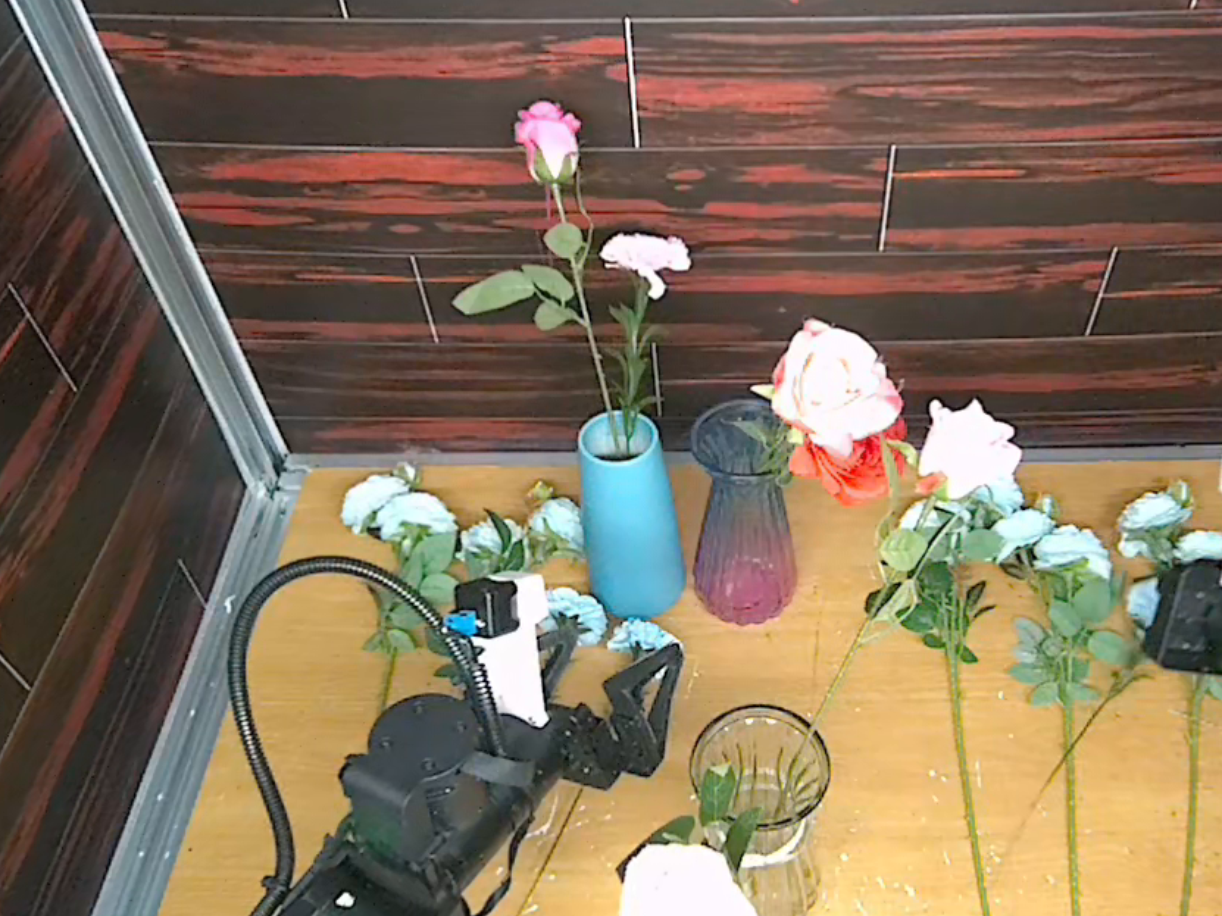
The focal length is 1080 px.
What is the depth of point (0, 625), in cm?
82.0
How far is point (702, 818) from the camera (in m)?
0.605
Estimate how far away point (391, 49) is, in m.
0.891
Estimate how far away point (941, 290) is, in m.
1.064
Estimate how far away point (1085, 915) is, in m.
0.898
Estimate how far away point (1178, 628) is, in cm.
64.0
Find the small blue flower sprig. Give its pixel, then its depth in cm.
(434, 550), 109.3 cm
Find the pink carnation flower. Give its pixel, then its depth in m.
(655, 255), 0.904 m
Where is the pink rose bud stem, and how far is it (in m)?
(549, 133), 0.861 m
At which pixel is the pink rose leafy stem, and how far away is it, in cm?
(825, 380), 67.2 cm
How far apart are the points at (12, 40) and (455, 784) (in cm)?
73.6
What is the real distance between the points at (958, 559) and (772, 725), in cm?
40.4
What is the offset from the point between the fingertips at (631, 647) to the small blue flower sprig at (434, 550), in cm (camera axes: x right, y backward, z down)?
-23.1, -34.7, -7.1
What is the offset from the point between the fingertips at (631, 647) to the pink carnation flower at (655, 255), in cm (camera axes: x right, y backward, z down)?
0.5, -15.8, -31.6
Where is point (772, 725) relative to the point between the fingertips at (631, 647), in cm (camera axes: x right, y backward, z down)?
9.9, -3.5, 5.9
